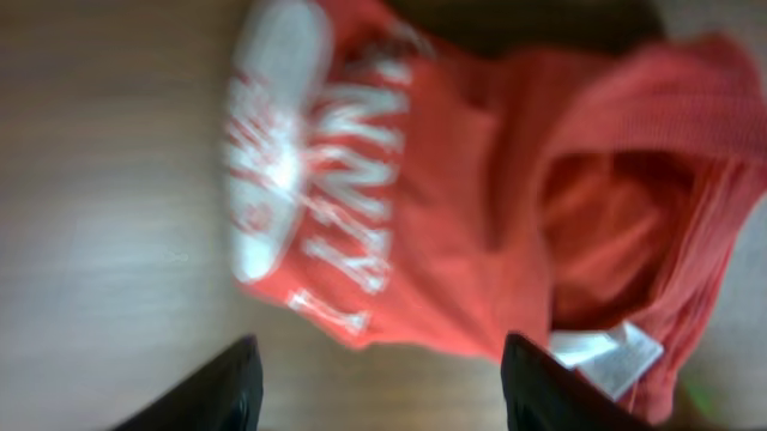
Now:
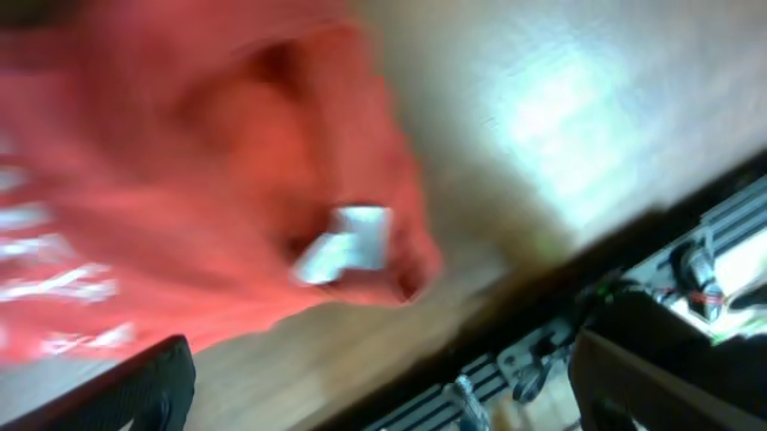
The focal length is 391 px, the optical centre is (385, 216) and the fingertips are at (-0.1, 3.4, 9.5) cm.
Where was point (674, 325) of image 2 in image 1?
out of view
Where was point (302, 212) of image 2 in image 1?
[581, 301]
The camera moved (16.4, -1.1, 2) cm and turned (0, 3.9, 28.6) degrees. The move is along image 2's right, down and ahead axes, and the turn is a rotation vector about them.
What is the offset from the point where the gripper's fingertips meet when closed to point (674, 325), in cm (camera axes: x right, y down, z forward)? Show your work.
Same point in image 1: out of view, so can't triangulate
Depth: about 26.5 cm
Right of the camera: about 19.9 cm
Down from the camera: about 7.5 cm
From the fingertips = (right, down, depth) - fingertips = (19.9, 7.5, 26.5) - (-0.1, 3.4, 9.5) = (20.0, 4.1, 17.0) cm
Between the fingers? no
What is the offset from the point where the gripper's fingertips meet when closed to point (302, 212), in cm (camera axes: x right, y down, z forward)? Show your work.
Same point in image 1: (581, 301)
Lens distortion: small
Corrected for the turn = (581, 301) rotated by (0, -3.9, -28.6) degrees = (566, 204)
Shift in x = 566 - 302 = 264 px
Pixels from centre = 566 - 385 = 181 px
Depth = (focal length * move right - pixels from centre * move ahead) / shift = (391 * 16.4 - 181 * 2) / 264 = (6412.4 - 362) / 264 = 6050.4 / 264 = 22.9 cm
Right of the camera = (x - centre x) * depth / focal length = (302 - 385) * 22.9 / 391 = -4.9 cm
Down from the camera = (y - centre y) * depth / focal length = (212 - 216) * 22.9 / 391 = -0.2 cm
From the fingertips = (right, down, depth) - fingertips = (-4.9, -0.2, 22.9) - (-0.1, 3.4, 9.5) = (-4.8, -3.6, 13.4) cm
Between the fingers? no
